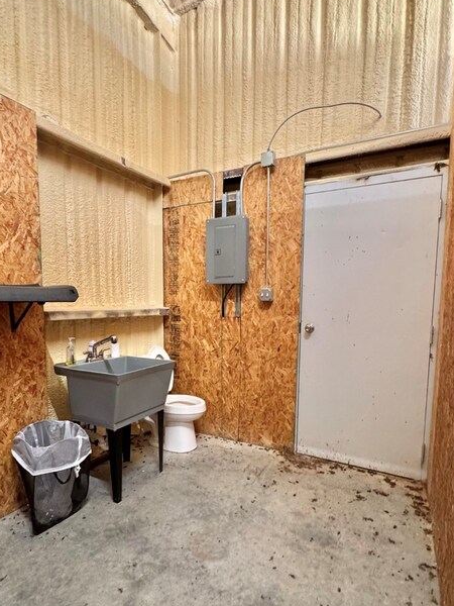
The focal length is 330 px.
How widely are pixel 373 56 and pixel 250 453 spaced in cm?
290

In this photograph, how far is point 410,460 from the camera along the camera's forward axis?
2.17m

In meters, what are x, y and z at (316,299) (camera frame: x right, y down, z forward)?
(0.65, 0.00, 2.48)

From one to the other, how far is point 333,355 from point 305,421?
1.84ft

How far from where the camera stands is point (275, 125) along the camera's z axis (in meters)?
2.70

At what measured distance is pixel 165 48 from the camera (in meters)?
3.10

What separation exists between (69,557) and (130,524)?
314 mm

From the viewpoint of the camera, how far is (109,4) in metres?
2.61

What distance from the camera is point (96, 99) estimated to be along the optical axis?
2464mm

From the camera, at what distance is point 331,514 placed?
5.78 ft

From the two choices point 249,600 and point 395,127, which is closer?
point 249,600

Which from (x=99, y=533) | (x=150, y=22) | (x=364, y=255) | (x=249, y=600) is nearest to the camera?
(x=249, y=600)

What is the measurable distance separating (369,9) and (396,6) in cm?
17

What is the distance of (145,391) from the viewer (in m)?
1.98

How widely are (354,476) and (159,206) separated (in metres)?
2.63

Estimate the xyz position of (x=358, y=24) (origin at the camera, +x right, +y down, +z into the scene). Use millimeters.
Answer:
(880, -1838, 2478)

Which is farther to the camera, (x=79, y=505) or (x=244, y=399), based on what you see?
(x=244, y=399)

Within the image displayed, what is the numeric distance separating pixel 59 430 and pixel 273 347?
1.57m

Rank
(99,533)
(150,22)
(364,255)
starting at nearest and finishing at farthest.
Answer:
(99,533), (364,255), (150,22)

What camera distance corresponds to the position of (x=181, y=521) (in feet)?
5.44

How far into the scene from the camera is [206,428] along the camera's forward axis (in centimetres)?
281

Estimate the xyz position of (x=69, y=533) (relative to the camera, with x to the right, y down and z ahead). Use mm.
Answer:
(-790, 1160, 1543)

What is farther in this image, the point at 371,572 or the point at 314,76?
the point at 314,76
